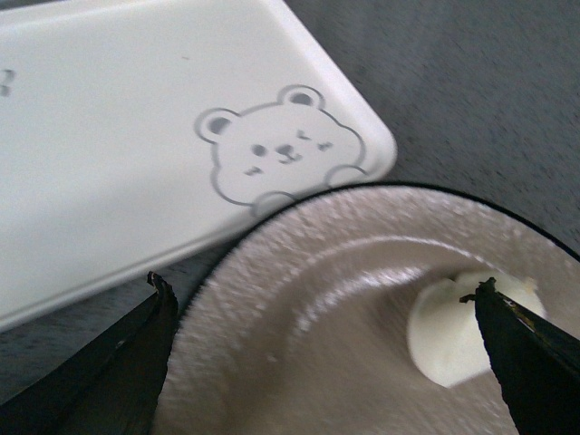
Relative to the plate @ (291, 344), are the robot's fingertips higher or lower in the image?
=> higher
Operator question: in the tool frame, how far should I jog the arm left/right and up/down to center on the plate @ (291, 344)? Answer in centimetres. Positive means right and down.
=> (-1, 6)
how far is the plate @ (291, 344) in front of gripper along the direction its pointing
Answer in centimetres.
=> 4
